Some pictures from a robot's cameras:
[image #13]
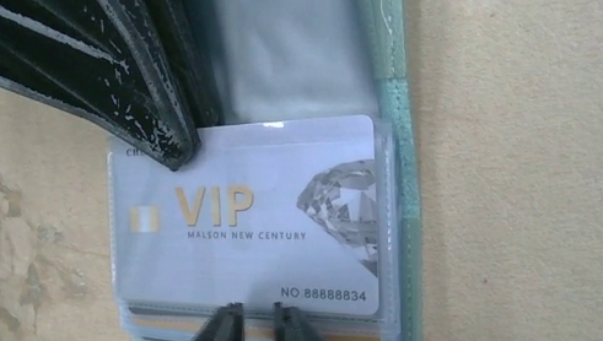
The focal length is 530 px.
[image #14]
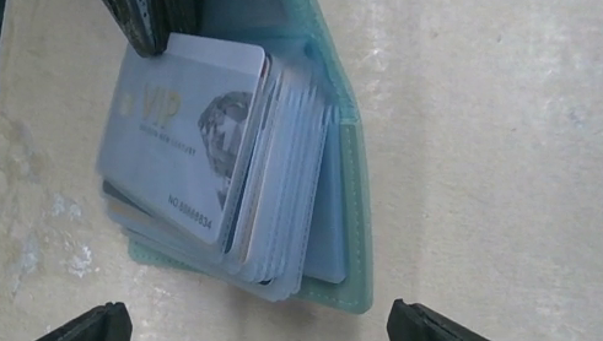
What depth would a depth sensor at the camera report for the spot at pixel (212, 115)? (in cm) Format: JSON {"estimate_cm": 14.9}
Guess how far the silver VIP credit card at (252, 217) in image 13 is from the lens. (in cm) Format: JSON {"estimate_cm": 15.5}
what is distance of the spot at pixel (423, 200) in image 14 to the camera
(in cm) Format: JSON {"estimate_cm": 20.4}
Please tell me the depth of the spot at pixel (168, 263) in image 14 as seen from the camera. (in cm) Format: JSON {"estimate_cm": 20.8}
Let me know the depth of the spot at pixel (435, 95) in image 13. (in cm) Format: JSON {"estimate_cm": 16.0}
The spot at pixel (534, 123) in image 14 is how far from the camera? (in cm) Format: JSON {"estimate_cm": 20.5}
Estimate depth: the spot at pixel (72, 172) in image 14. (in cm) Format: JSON {"estimate_cm": 21.7}
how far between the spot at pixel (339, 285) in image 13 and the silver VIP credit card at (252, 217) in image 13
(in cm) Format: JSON {"estimate_cm": 3.2}
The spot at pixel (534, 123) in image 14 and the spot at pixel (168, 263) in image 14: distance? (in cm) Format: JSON {"estimate_cm": 14.9}
